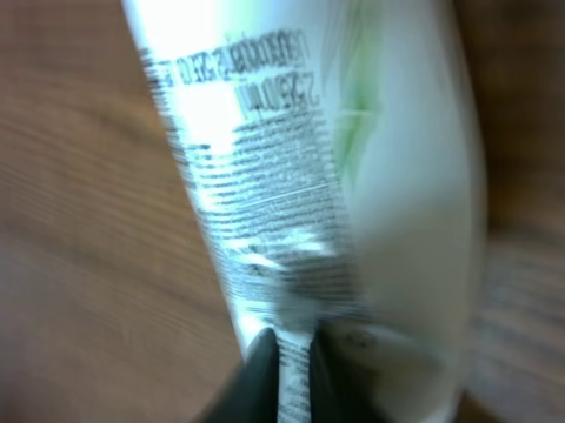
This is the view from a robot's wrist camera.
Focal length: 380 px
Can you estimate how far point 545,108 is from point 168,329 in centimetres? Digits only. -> 15.7
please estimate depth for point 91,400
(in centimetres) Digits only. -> 23.7
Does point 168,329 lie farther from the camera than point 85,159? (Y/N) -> Y
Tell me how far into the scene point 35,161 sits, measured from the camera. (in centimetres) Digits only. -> 15.9
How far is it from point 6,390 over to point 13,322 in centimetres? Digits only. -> 10.1
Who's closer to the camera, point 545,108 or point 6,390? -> point 545,108
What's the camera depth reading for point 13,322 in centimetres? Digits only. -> 23.8
